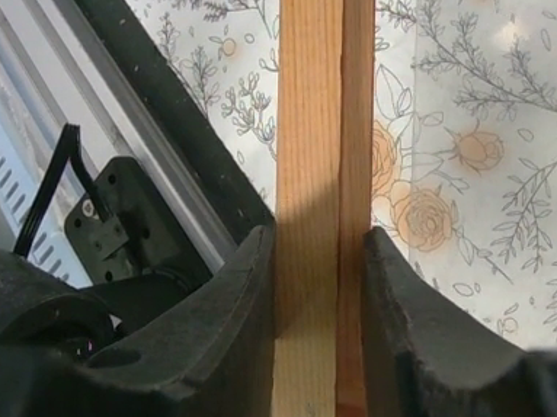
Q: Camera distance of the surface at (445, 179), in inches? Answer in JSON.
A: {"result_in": 11}
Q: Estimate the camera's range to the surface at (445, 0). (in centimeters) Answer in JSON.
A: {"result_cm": 26}
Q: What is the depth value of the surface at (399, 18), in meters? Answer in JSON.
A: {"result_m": 0.28}
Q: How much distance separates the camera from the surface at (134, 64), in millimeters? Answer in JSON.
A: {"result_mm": 375}
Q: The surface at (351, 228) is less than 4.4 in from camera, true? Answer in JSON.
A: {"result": false}
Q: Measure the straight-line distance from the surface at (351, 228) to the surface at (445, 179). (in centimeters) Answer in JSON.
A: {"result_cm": 14}
